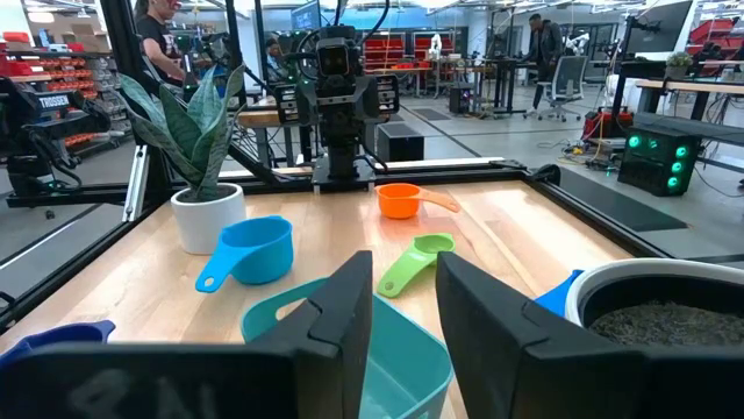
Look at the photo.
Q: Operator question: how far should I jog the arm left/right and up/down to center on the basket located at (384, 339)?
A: left by 0.1 cm, then down by 15.2 cm
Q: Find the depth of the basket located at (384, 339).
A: 30.8 cm
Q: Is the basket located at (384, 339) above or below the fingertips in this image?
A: below
